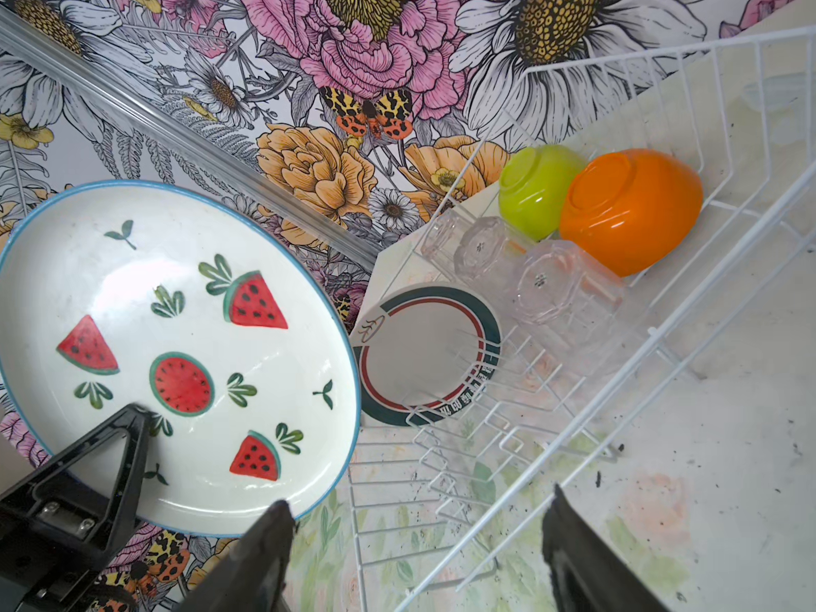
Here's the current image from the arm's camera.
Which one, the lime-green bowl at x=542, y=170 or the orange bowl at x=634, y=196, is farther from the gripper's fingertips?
lime-green bowl
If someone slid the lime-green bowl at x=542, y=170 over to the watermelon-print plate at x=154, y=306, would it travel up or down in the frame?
down
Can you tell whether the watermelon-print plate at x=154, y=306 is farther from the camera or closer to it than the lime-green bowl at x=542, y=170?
closer
